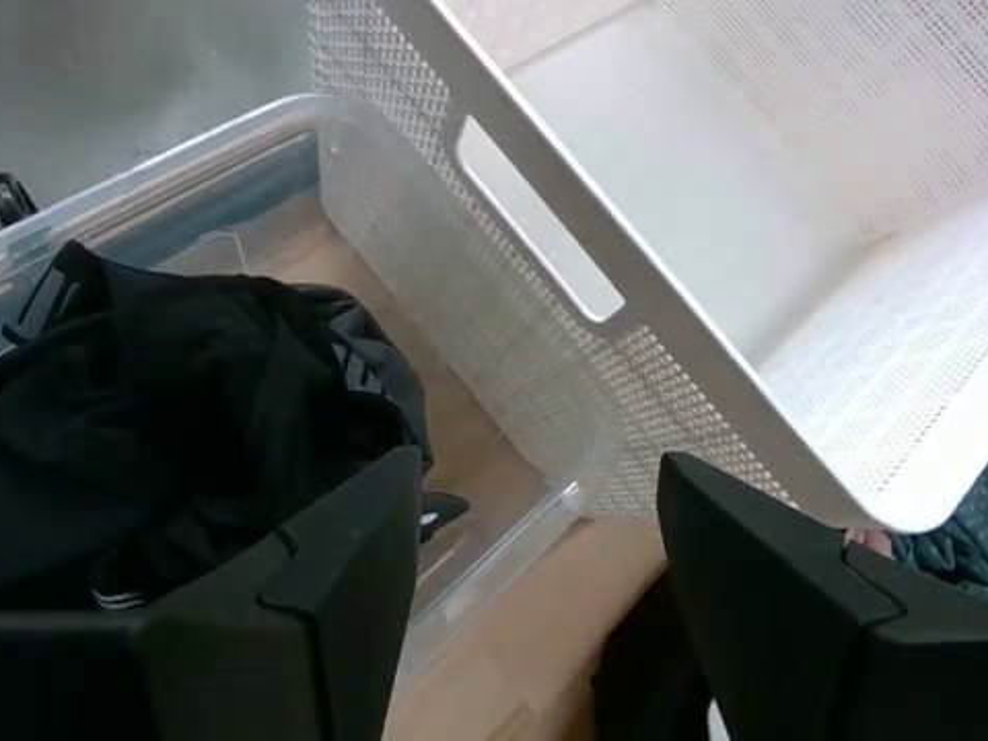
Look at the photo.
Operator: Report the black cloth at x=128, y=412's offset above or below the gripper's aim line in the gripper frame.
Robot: Down by 2.1 centimetres.
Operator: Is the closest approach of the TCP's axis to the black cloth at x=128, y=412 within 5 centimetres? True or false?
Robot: False.
